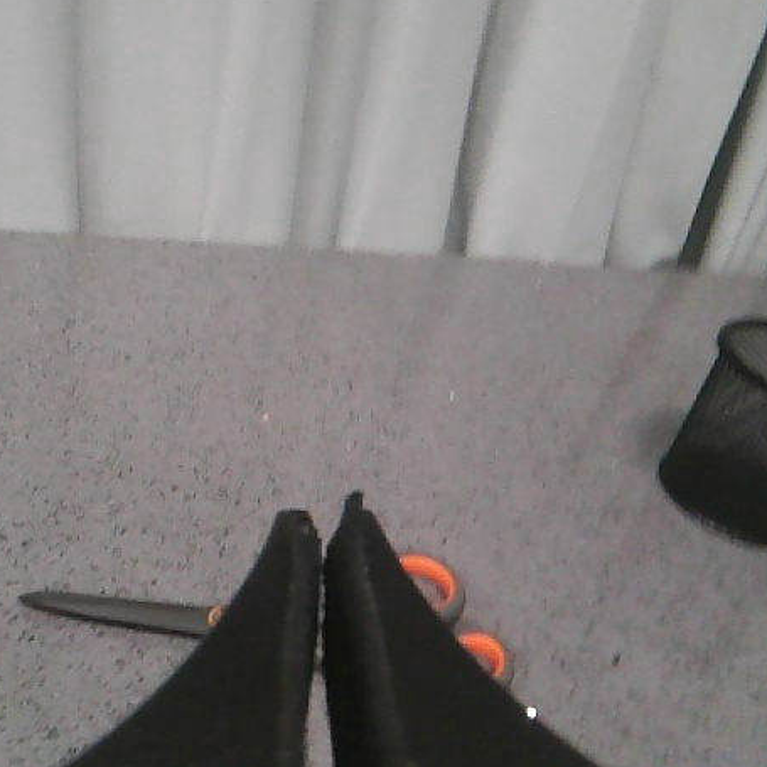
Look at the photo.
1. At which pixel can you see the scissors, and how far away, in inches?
127,611, 13.3 in
